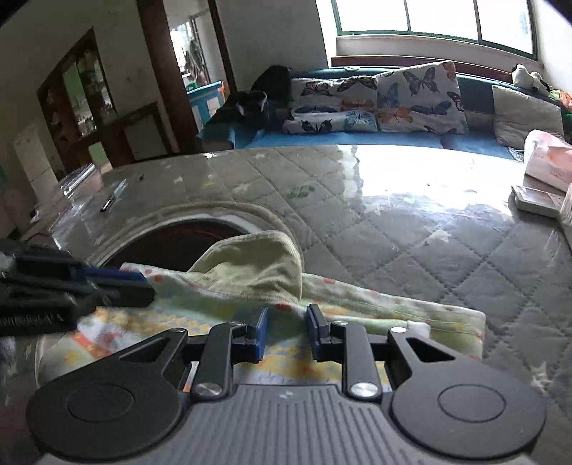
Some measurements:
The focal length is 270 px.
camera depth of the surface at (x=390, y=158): 35.1 centimeters
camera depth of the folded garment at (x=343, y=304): 17.7 centimeters
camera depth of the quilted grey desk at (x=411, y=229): 23.1 centimeters
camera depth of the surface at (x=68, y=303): 9.8 centimeters
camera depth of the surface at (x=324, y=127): 146.2 centimeters
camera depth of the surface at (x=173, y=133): 243.0 centimeters
